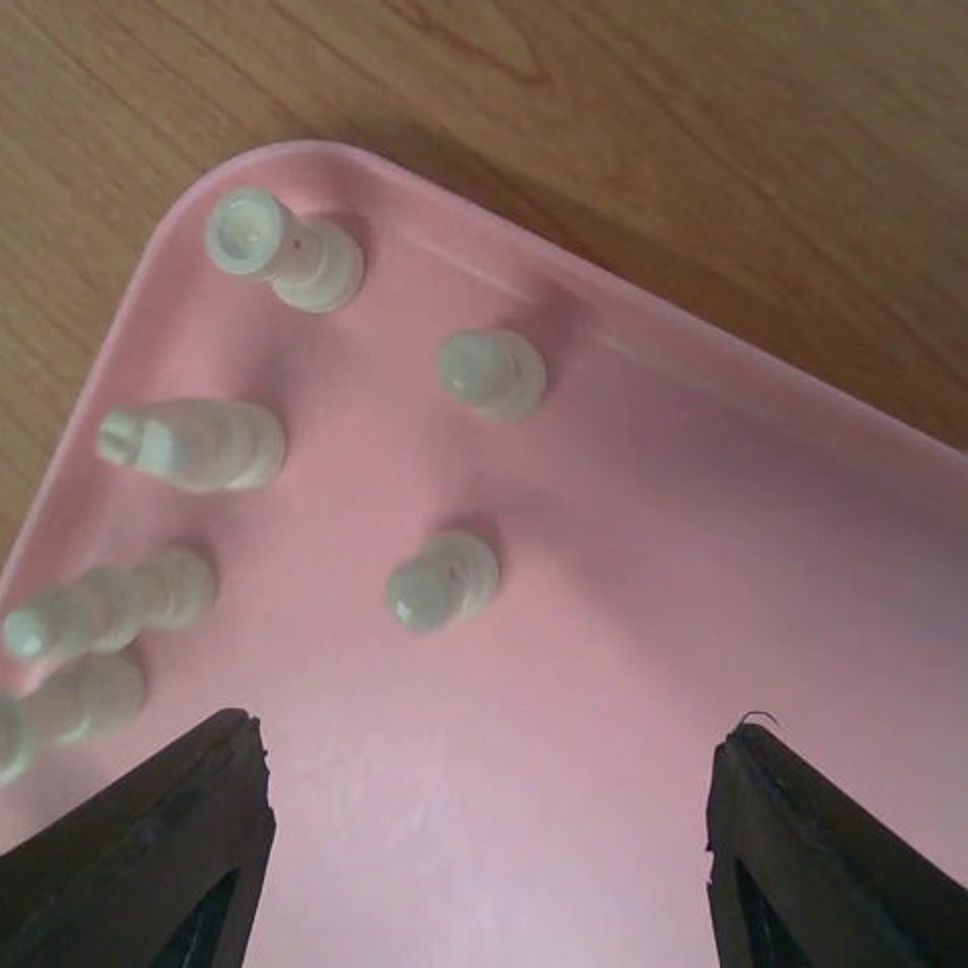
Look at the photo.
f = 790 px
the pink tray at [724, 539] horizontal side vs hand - Right
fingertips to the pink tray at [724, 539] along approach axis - 49 mm
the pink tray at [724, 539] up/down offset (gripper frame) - 4 mm up
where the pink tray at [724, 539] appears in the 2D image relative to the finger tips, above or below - Above
